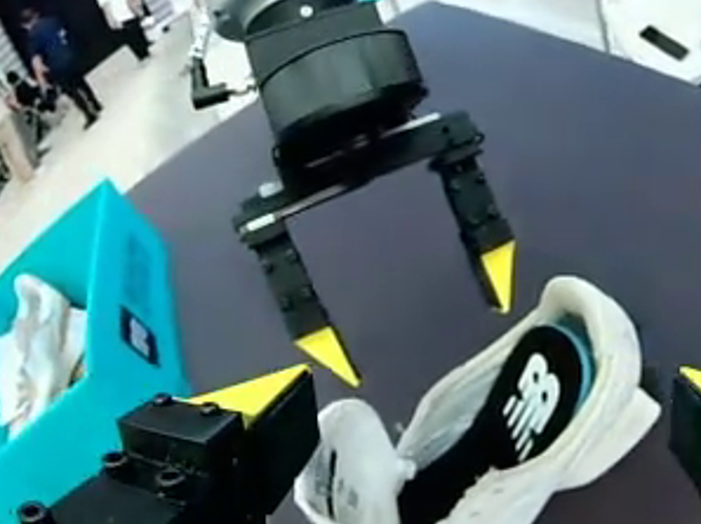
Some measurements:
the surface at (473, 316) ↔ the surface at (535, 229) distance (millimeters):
101
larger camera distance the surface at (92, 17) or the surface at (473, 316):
surface at (92, 17)
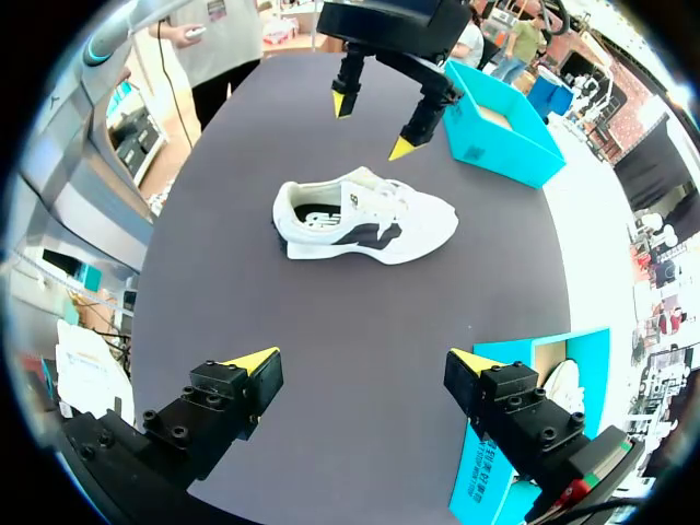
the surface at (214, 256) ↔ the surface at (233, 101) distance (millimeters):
511
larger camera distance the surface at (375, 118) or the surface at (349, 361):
surface at (375, 118)
